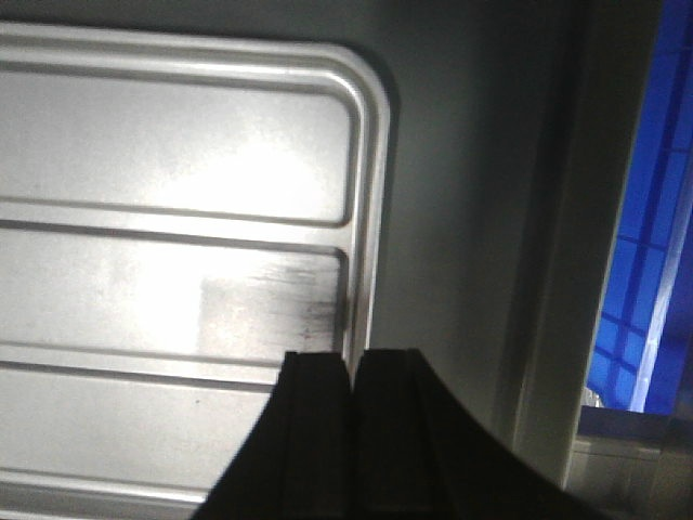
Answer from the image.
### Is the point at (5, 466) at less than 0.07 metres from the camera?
nope

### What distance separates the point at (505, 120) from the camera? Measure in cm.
15.4 centimetres

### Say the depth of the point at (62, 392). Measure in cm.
17.5 centimetres

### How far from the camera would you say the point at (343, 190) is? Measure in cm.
15.7 centimetres

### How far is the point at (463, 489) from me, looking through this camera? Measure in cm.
6.9 centimetres

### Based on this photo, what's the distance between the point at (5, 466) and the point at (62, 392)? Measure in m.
0.037 metres

